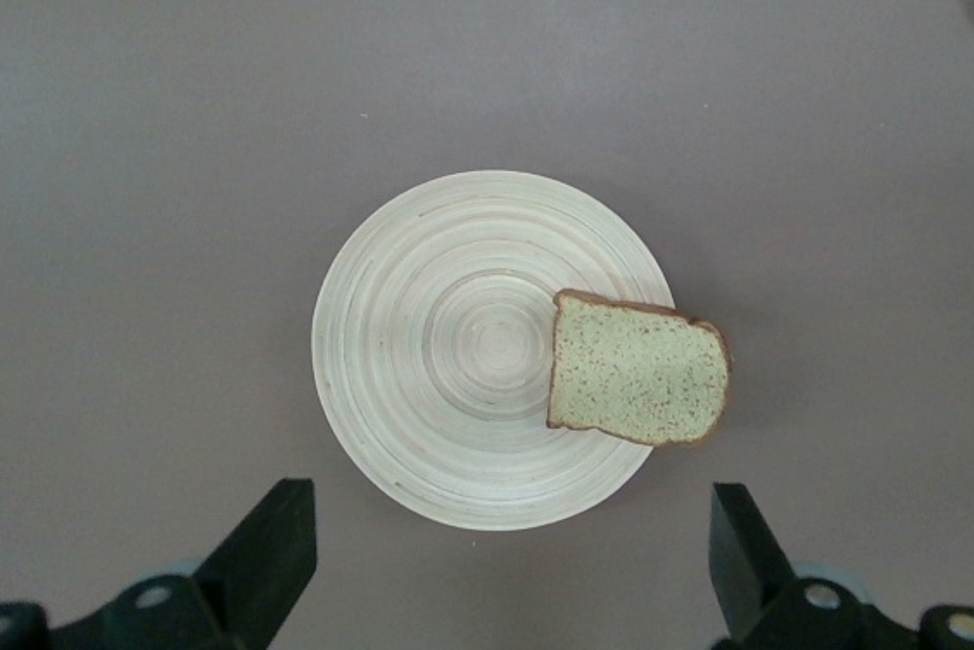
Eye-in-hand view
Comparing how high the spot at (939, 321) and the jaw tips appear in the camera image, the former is higher.
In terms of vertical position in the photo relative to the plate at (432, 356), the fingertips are further down.
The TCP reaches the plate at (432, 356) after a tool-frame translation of 97 mm to the left, 70 mm down and 399 mm forward.
